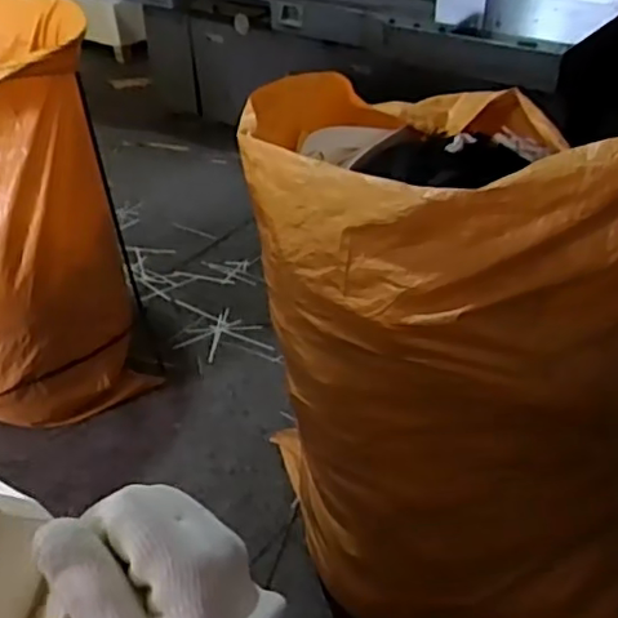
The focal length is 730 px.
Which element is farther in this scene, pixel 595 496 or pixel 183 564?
pixel 595 496

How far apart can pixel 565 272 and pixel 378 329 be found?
0.291 metres

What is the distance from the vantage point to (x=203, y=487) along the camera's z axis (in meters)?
1.800

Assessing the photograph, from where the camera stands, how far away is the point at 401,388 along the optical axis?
121.0 centimetres

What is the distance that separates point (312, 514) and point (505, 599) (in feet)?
1.364

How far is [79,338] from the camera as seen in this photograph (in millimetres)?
1938

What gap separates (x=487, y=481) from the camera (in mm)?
1289

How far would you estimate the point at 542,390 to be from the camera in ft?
3.788

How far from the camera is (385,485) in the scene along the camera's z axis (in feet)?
4.399

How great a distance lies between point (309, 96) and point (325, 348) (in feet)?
1.874

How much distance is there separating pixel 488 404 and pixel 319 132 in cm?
71.8

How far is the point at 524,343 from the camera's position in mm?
1117

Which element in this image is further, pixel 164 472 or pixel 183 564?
pixel 164 472

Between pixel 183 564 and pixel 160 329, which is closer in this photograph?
pixel 183 564

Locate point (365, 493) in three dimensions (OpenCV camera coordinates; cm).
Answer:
(10.7, 34.7, 135.6)

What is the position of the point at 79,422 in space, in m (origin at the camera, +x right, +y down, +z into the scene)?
(-0.642, 0.318, 2.033)

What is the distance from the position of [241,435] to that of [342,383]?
2.793ft

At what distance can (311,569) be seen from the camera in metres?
1.626

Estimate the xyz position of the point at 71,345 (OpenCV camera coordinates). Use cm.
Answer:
(-62.2, 9.6, 191.7)

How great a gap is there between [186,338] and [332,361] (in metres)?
1.202

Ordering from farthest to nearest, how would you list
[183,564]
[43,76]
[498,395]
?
[43,76] > [498,395] > [183,564]

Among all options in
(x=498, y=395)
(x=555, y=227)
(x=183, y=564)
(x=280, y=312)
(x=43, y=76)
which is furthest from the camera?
(x=43, y=76)

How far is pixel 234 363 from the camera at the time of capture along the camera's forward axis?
2.312 meters
